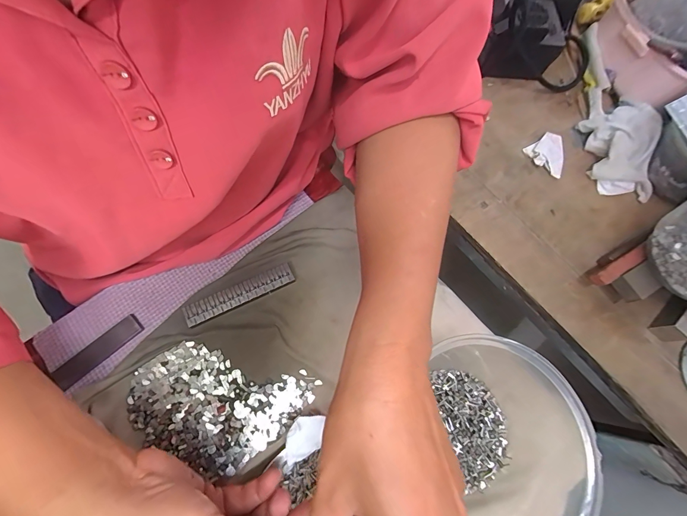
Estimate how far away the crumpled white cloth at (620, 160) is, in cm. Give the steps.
Edges: (641, 103), (641, 202)
Physical size ≈ 10.0 cm
Size in pixels = 202 - 103 = 99 px
Focal length ≈ 330 px
Distance = focal length × physical size / size in pixels = 330 × 10.0 / 99 = 33.3 cm
